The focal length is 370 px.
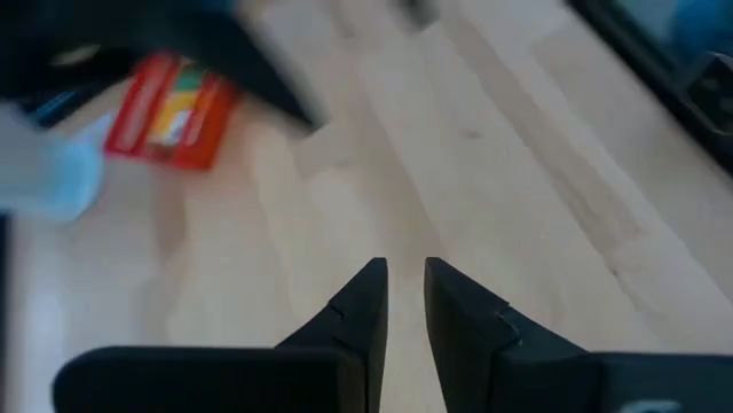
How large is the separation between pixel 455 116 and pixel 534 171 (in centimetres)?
8.5

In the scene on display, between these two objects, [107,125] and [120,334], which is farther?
[107,125]

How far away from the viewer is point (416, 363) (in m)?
0.283

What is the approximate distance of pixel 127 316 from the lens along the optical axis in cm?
39.5

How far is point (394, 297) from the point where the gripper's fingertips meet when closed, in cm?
20.1

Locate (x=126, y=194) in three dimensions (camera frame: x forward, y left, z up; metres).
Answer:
(0.453, 0.300, 0.019)

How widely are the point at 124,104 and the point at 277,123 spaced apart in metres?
0.182

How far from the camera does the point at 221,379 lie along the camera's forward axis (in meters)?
0.036

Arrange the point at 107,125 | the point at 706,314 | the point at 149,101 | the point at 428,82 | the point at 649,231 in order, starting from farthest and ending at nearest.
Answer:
the point at 107,125 > the point at 149,101 > the point at 428,82 > the point at 649,231 > the point at 706,314

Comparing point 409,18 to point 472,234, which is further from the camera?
point 409,18

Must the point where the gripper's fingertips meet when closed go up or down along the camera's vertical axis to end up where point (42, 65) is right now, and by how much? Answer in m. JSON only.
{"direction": "up", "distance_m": 0.069}

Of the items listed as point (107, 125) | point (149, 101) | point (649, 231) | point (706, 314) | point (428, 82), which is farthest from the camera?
point (107, 125)

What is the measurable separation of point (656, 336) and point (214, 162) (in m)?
0.426

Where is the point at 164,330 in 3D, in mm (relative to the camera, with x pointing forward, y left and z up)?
(373, 209, -123)

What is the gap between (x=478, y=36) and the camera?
348mm

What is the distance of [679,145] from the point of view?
0.265 meters

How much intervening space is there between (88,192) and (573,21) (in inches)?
22.59

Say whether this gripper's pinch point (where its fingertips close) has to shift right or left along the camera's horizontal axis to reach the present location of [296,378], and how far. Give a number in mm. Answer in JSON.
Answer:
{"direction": "left", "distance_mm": 17}

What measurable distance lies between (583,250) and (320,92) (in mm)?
288

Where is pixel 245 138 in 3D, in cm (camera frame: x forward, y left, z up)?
(41.1, 13.8, 8.0)

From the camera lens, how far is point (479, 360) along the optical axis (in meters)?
0.065

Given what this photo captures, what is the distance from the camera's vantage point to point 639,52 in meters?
0.286

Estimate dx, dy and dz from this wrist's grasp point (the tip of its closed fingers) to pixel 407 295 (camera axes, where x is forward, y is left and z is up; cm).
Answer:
(19.1, -2.0, -5.0)

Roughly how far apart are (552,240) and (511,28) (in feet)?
0.654

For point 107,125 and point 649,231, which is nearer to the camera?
point 649,231

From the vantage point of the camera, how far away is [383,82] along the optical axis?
14.55 inches

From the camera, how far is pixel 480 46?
343 millimetres
